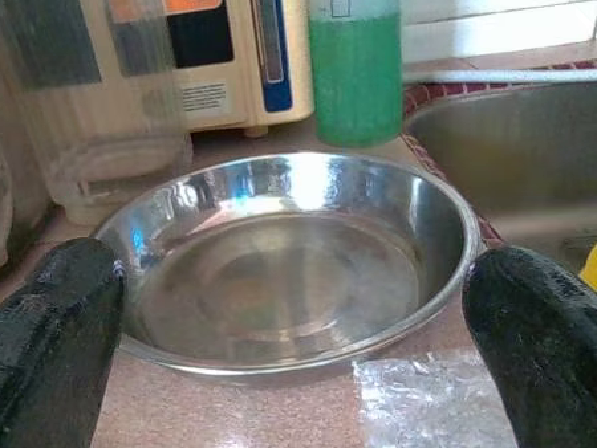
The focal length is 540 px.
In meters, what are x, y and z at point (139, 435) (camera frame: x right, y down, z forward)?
(-0.053, 0.071, 0.173)

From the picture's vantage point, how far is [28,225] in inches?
10.70

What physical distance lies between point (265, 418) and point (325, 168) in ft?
0.463

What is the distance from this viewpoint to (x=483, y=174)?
48.9 centimetres

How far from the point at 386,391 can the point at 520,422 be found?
82 millimetres

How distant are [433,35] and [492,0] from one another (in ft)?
0.194

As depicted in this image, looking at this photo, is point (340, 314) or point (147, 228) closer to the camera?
point (340, 314)

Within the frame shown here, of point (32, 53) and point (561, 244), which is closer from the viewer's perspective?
point (32, 53)

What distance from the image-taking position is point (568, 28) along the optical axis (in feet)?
1.721

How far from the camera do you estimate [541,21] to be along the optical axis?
51.9 centimetres

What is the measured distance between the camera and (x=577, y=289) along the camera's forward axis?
0.079 meters

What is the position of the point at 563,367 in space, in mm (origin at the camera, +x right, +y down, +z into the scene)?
(35, 19, 73)

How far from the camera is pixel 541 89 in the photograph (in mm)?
460

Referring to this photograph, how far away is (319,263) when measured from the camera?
25.1 centimetres

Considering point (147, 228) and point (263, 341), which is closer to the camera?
point (263, 341)

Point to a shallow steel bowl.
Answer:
(284,265)

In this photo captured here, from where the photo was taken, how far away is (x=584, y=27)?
1.727 ft

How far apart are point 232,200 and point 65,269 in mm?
204
